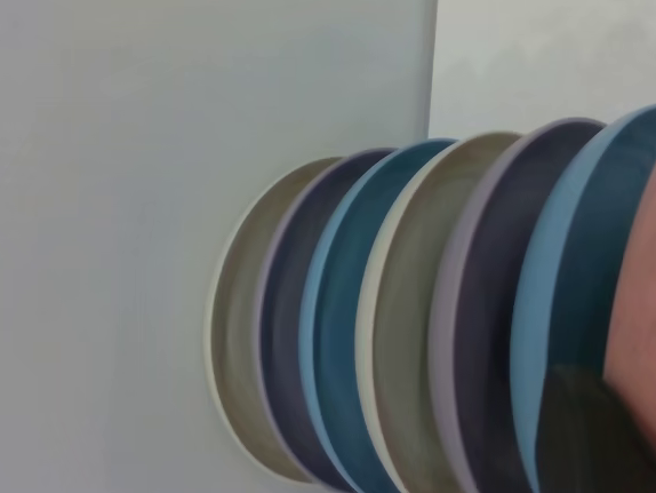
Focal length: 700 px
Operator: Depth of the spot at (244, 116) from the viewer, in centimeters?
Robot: about 43.7 cm
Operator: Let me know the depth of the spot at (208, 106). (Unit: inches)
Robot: about 16.5 in
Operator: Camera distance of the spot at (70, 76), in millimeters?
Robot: about 367 mm
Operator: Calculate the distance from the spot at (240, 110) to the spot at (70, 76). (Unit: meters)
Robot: about 0.104 m
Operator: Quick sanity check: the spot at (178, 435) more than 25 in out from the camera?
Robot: no
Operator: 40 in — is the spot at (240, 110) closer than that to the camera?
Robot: yes
